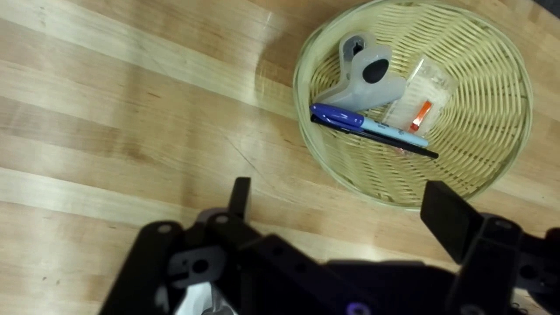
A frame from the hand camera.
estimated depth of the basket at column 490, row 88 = 31 cm.
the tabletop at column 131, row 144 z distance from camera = 26 cm.
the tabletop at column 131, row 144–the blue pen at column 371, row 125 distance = 21 cm.
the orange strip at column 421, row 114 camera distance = 32 cm.
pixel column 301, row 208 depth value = 32 cm.
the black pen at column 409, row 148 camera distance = 32 cm.
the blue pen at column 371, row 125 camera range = 29 cm.
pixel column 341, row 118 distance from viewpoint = 27 cm.
